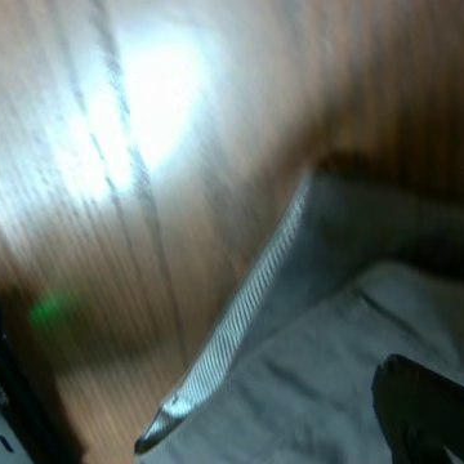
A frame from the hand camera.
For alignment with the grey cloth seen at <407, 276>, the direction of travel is right.
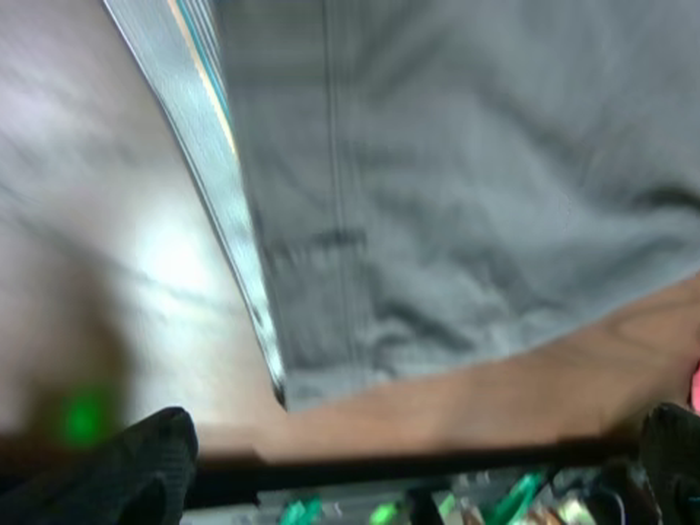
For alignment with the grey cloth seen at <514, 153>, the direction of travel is right.
